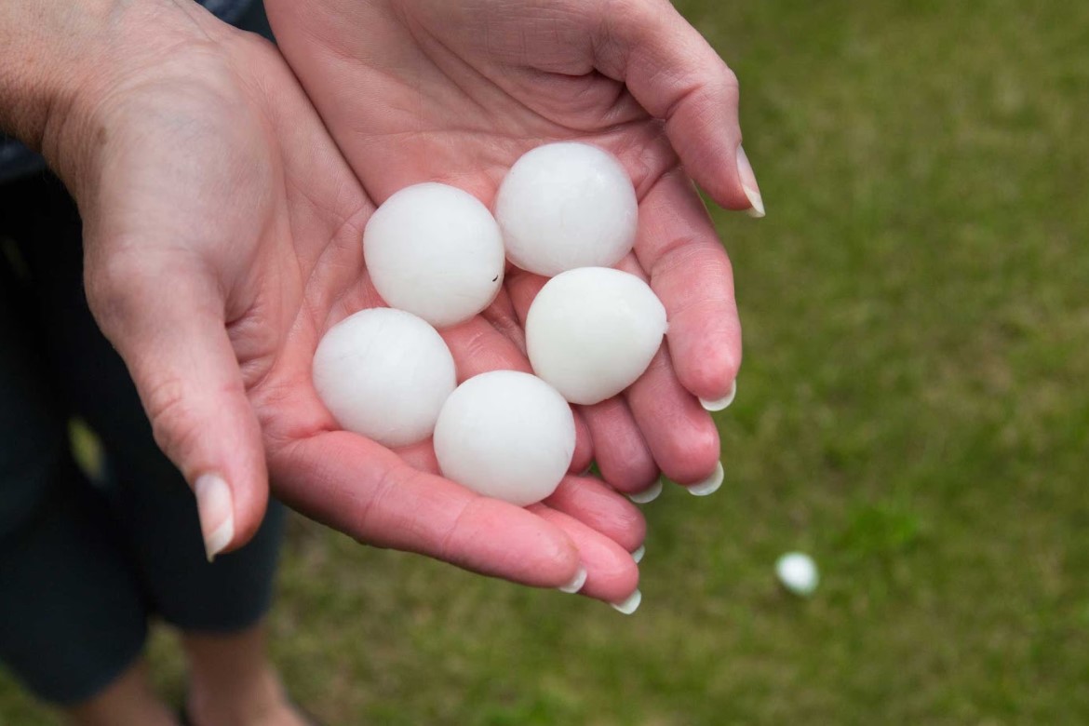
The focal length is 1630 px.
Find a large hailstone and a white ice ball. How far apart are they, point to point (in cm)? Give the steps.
Large hailstone: pixel (505, 436), depth ~ 34.5 cm
White ice ball: pixel (435, 252), depth ~ 36.9 cm
Difference in the image plane ~ 4.4 cm
Depth difference = 36.9 - 34.5 = 2.4 cm
Straight-line distance = sqrt(difference in the image plane**2 + depth difference**2) = sqrt(4.4**2 + 2.4**2) = 5.0 cm
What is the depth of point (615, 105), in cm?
38.9
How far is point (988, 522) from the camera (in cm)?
49.8
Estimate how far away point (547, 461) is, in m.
0.344
